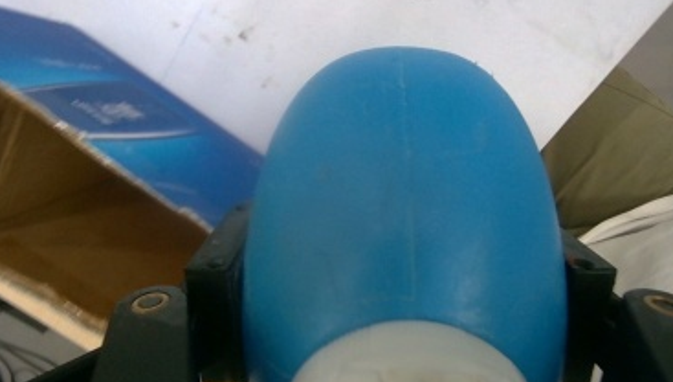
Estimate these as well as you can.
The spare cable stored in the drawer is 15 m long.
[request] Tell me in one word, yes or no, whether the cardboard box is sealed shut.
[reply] No
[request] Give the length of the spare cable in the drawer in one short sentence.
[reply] The spare cable in the drawer is 15 m long.
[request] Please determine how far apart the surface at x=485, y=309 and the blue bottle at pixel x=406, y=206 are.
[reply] Around 2.1 cm
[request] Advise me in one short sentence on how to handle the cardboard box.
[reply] Hold it gently by its sides so the cardboard walls don't get crushed.
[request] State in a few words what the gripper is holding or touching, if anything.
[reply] A rounded blue object with a whitish end
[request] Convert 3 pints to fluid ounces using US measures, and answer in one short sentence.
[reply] Three US pints equal 48 US fluid ounces.
